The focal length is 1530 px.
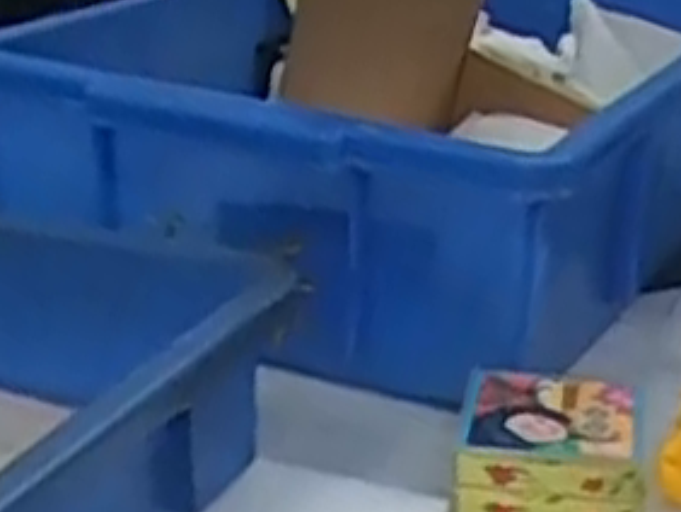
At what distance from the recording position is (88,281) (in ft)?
1.566

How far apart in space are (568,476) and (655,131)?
16.9 cm

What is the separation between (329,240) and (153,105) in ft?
0.239

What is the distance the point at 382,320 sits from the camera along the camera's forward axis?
517mm

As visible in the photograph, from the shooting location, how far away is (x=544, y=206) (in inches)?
18.40

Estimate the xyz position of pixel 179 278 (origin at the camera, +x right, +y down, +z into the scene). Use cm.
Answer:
(-4.8, 0.7, 46.1)

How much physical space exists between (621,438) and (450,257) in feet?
0.282

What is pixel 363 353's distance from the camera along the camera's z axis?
20.65 inches

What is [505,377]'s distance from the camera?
47.9 cm

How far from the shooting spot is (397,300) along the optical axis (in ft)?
1.674

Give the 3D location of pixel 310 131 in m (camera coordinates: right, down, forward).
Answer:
(-0.009, -0.039, 0.488)

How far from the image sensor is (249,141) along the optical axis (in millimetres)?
500

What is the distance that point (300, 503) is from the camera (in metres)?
0.450

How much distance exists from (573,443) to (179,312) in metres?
0.124

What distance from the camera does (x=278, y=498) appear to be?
0.452 m

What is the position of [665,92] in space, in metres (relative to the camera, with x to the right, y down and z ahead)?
(0.119, -0.060, 0.556)

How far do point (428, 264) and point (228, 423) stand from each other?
0.310 ft
